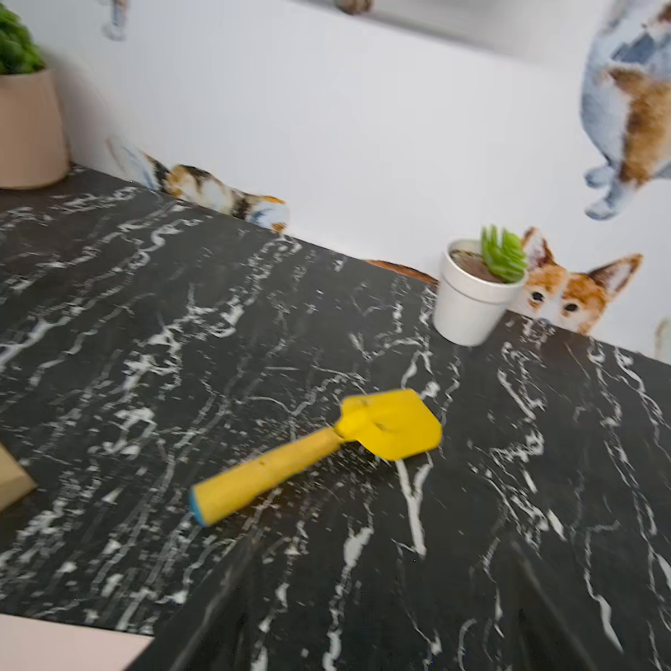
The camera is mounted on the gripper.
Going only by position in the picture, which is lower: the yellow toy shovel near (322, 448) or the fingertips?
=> The fingertips.
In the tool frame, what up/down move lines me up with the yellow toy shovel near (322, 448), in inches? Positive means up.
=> -3.9
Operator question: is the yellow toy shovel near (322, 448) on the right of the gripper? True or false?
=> False.
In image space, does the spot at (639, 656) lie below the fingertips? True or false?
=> True.
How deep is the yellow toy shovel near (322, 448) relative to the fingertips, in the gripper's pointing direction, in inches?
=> 5.8
